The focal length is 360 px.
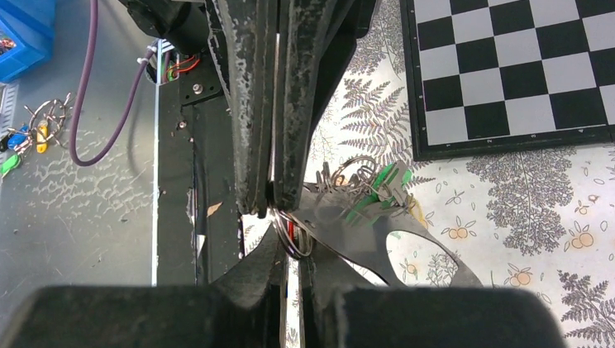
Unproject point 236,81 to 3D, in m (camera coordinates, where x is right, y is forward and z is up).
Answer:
(-0.016, 0.082, 0.021)

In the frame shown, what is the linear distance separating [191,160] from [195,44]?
0.535 feet

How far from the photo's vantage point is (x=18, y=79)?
2.210 feet

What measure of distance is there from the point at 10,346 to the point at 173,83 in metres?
0.55

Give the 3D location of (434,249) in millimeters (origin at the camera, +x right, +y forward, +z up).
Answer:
(121, 345, -72)

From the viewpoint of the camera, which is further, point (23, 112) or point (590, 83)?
point (23, 112)

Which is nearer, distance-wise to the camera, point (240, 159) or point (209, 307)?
point (209, 307)

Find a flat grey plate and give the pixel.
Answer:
(364, 229)

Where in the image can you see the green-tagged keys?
[380,193]

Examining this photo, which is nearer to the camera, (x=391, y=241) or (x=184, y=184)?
(x=391, y=241)

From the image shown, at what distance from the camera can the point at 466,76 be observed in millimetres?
361

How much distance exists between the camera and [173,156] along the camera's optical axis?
19.01 inches

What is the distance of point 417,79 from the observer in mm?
377

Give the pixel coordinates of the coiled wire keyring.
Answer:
(296,238)

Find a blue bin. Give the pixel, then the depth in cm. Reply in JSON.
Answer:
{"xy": [0, 18], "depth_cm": 56.4}

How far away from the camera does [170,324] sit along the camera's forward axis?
0.101ft

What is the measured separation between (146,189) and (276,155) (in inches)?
17.76

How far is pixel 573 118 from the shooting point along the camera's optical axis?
1.047 feet

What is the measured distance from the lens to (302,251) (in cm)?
11.0

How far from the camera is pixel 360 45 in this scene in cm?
43.6

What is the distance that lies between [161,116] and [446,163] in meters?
0.39
